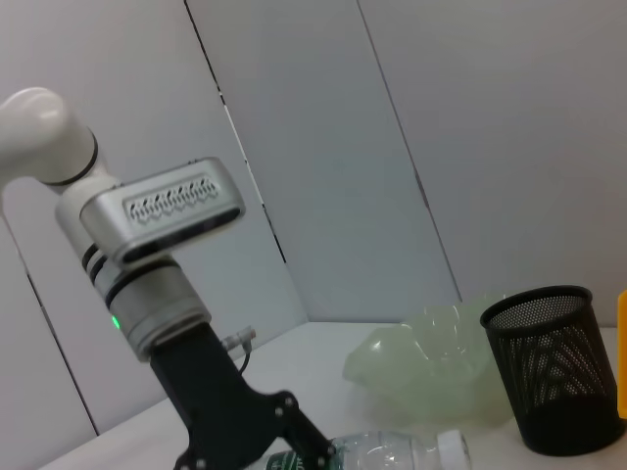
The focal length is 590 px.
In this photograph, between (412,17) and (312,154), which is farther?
(312,154)

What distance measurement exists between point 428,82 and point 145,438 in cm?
59.9

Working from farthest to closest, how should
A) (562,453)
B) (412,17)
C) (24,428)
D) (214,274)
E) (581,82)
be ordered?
(214,274) → (24,428) → (412,17) → (581,82) → (562,453)

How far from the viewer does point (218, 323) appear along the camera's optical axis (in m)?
1.039

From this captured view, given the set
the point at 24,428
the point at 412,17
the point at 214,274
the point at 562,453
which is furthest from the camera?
the point at 214,274

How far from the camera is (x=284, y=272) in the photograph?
43.52 inches

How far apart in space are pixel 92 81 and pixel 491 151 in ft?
2.075

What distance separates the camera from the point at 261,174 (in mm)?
1052

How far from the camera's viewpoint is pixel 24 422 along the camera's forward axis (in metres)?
0.883

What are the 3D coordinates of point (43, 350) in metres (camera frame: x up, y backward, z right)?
(-0.171, -0.902, -0.417)

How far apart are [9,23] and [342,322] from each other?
0.697 meters

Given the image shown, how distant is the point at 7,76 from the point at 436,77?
0.626 m

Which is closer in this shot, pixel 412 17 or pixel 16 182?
pixel 412 17

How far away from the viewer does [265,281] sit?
1086 mm

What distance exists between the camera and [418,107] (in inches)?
28.14

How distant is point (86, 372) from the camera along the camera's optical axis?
3.047ft

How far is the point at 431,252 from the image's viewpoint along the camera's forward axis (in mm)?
794

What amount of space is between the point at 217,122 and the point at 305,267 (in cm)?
29.8

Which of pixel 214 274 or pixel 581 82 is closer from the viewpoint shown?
pixel 581 82

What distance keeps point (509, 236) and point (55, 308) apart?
2.196ft

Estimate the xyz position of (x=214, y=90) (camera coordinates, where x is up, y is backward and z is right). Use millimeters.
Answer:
(256, -1043, -186)

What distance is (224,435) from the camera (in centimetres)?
41.9

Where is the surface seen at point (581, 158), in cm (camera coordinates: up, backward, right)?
(7.6, -58.2, 25.4)
